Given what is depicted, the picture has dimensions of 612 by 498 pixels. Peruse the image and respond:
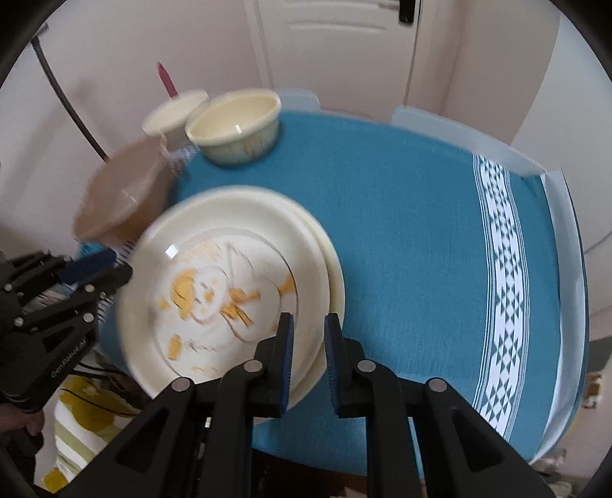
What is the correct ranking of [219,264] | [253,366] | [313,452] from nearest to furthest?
[253,366]
[313,452]
[219,264]

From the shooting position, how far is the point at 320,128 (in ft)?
0.926

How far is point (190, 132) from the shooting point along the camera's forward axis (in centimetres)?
23.8

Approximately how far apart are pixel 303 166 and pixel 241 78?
3.562 ft

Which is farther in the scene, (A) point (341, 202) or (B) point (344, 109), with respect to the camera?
(B) point (344, 109)

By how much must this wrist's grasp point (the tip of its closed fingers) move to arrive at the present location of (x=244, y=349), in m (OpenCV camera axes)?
(-0.045, 0.030, 0.032)

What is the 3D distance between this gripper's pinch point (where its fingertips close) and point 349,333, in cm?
6.2

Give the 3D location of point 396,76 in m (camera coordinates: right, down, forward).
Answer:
(0.455, -0.895, 0.841)

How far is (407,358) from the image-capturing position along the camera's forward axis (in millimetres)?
163

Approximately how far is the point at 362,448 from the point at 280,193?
0.813 feet

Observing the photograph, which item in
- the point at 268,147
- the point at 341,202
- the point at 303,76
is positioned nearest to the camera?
the point at 341,202

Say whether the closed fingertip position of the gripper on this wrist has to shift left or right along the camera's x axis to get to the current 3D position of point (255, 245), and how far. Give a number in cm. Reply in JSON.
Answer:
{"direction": "left", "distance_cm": 4.1}

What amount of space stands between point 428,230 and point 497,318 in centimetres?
11.5

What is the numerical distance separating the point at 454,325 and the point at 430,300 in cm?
3.3

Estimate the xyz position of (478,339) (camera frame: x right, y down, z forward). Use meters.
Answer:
(0.155, 0.072, 0.159)

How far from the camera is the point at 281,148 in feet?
0.895

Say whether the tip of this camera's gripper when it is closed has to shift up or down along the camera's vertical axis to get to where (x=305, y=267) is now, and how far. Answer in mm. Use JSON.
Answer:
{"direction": "up", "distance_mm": 30}

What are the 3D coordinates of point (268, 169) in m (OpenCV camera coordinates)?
(-0.042, -0.104, 0.260)

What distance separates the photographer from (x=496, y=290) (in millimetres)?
175

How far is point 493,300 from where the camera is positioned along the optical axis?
0.171 m

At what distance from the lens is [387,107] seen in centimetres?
102.8

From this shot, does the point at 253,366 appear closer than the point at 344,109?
Yes

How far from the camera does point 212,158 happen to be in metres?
0.252

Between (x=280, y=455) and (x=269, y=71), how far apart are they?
149.0 cm

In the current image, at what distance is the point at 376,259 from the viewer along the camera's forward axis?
20.1 centimetres

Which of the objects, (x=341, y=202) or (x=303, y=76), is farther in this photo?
(x=303, y=76)

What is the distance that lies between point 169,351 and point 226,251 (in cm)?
10.1
